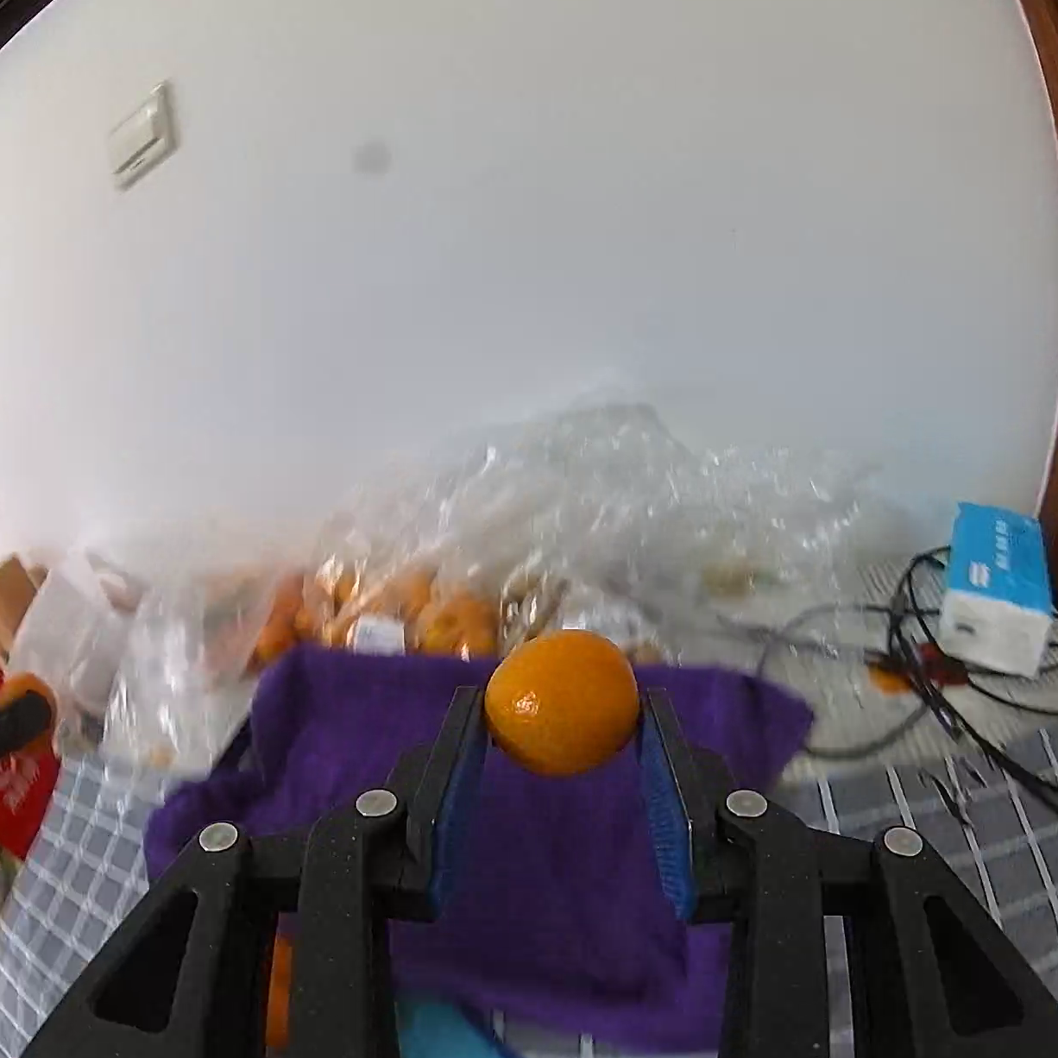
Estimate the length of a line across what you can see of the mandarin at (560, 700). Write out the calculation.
Physical span ~ 3.1 cm
Opposite edges: (538, 636), (585, 772)
Span in pixels = sqrt((585 - 538)**2 + (772 - 636)**2) = 144 px
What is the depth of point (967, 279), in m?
0.282
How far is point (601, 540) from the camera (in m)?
0.389
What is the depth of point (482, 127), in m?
0.274
